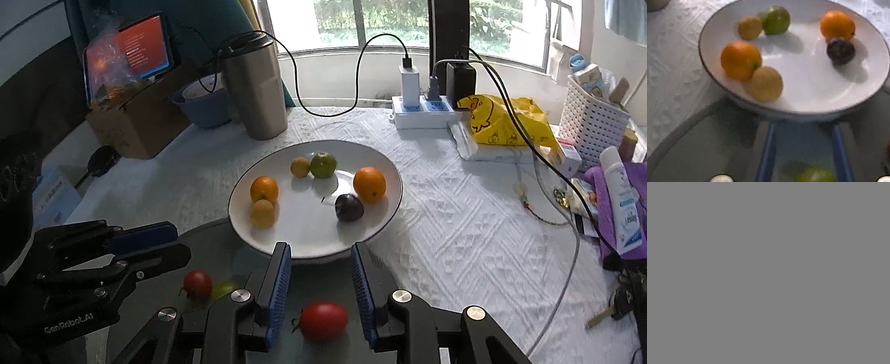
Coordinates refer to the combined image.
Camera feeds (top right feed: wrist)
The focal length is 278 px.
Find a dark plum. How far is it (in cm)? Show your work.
Location: (840, 51)
Endpoints: (828, 57), (854, 45)
Span in pixels = sqrt((854 - 828)**2 + (57 - 45)**2) = 29 px
Physical span ~ 2.7 cm
Depth = focal length * physical span / span in pixels = 278 * 2.7 / 29 = 25.9 cm
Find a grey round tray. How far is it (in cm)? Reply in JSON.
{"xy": [713, 133], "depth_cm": 20.2}
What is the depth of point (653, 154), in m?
0.177
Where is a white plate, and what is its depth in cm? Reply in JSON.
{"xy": [863, 96], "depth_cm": 22.0}
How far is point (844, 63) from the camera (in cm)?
26.2
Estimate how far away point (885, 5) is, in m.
0.391
